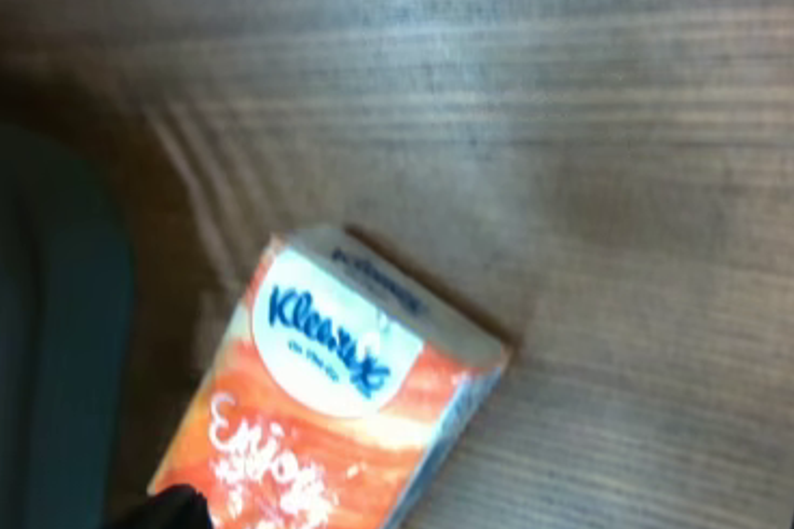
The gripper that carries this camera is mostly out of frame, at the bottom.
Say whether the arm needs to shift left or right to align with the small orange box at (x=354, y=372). left
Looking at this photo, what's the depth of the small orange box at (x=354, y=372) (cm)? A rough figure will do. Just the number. 14
